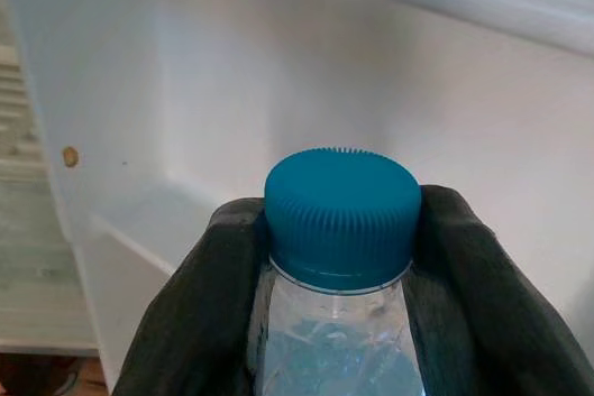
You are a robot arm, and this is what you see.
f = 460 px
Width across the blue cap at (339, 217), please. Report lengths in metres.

0.027 metres

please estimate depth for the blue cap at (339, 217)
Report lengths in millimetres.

74 millimetres

